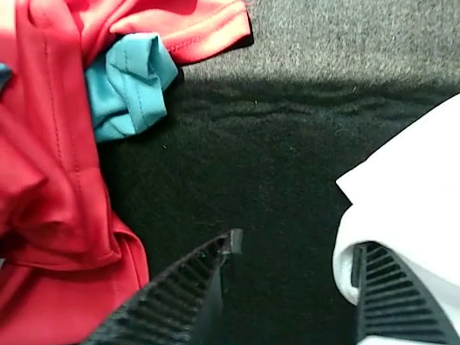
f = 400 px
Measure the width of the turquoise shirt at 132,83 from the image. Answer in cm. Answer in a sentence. The real width of the turquoise shirt at 132,83 is roughly 4.6 cm.
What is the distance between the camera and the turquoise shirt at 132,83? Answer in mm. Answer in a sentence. The camera is separated from the turquoise shirt at 132,83 by 206 mm.
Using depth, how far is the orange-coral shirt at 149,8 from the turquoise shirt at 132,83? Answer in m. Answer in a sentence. The straight-line distance between the orange-coral shirt at 149,8 and the turquoise shirt at 132,83 is 0.040 m.
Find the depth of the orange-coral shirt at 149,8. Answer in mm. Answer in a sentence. The distance between the lens and the orange-coral shirt at 149,8 is 208 mm.
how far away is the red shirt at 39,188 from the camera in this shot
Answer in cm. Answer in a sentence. From where the picture was taken, the red shirt at 39,188 is about 16.0 cm away.
